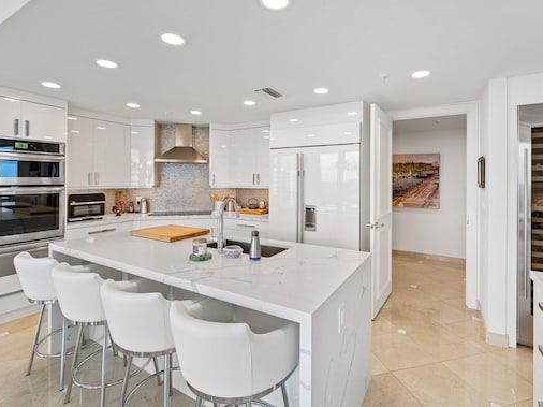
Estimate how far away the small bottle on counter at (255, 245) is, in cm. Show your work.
Edges: (255, 229), (255, 261)
Real span ≈ 20.8 cm
Span in pixels = 261 − 229 = 32 px
Focal length ≈ 280 px
Distance from the camera = focal length × real span ÷ span in pixels = 280 × 20.8 ÷ 32 = 182.0 cm
